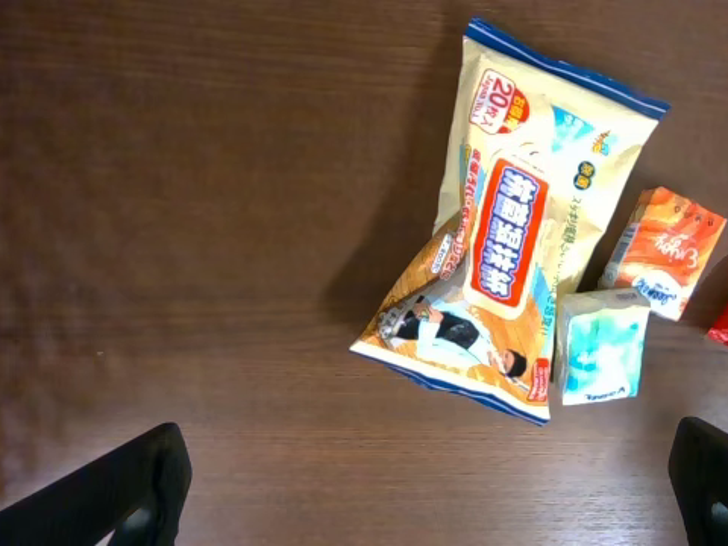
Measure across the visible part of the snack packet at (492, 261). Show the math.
Real span ≈ 21.6 cm
Edges: (444, 388), (568, 65)
Apparent span = √((568 - 444)² + (388 - 65)²) = 346 px
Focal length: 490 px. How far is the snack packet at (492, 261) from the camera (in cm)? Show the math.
Depth = focal length × real span / apparent span = 490 × 21.6 / 346 = 30.6 cm
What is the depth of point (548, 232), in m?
0.310
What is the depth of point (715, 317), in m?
0.355
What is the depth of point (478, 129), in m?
0.290
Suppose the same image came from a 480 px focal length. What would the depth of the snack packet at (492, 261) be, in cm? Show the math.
Depth = focal length × real span / apparent span = 480 × 21.6 / 346 = 30.0 cm
